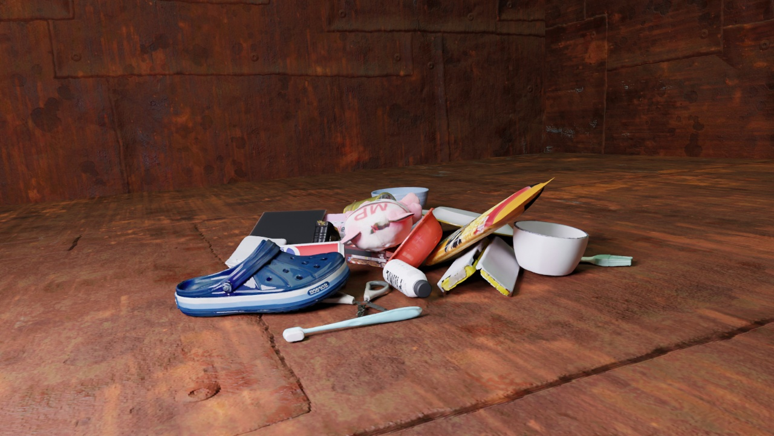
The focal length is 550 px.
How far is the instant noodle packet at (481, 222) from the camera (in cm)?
91.2
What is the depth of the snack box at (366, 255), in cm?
103.3
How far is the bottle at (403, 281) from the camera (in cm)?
81.8
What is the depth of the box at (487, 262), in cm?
87.4
